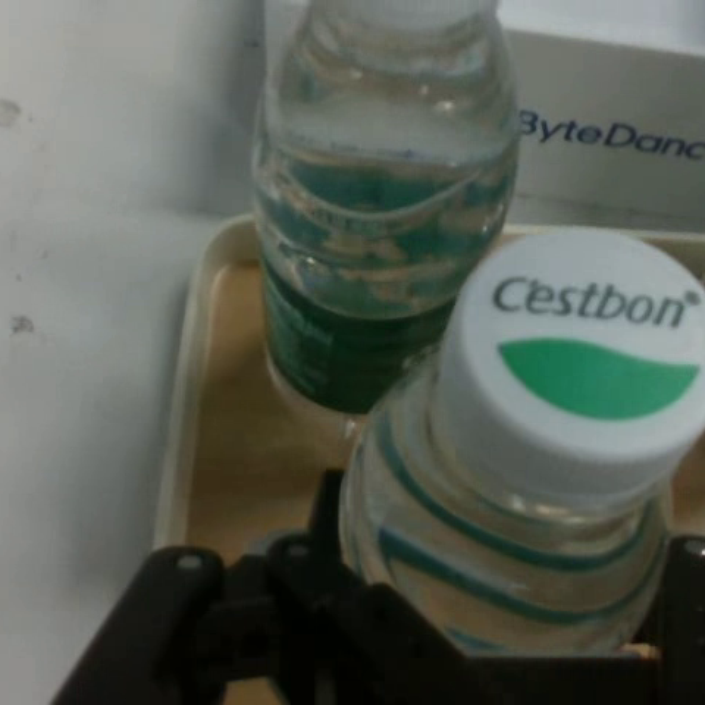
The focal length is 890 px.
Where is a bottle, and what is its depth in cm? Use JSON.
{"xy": [384, 157], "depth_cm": 16.2}
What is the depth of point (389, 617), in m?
0.108
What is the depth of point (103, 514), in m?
0.284
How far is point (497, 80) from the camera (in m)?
0.162
